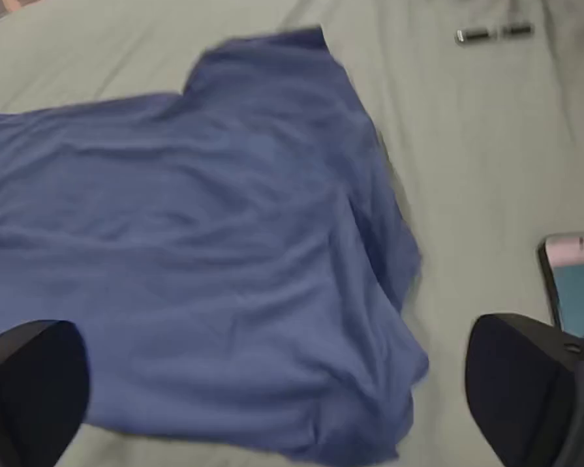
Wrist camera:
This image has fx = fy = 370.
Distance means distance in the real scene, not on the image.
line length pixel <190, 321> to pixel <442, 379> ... 16.4 cm
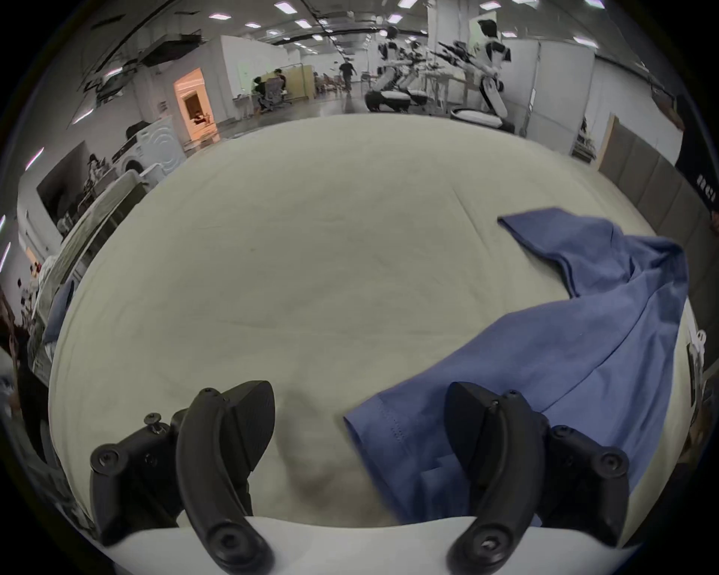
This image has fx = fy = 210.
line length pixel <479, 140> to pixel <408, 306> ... 53.5 cm
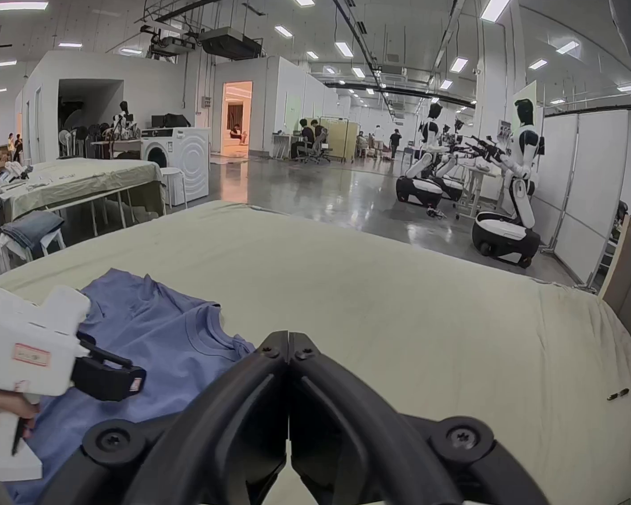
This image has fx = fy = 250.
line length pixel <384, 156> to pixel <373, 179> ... 198.1 cm
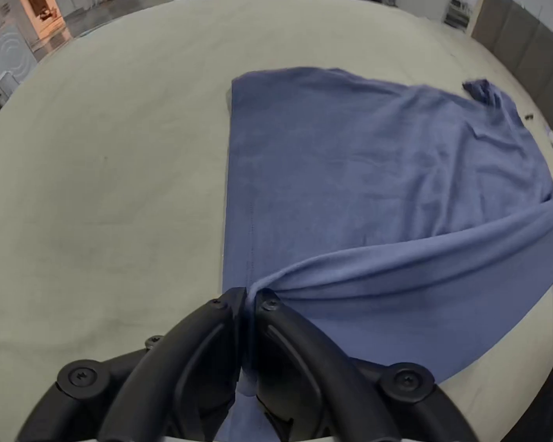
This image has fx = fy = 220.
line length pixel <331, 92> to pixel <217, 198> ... 16.3 cm
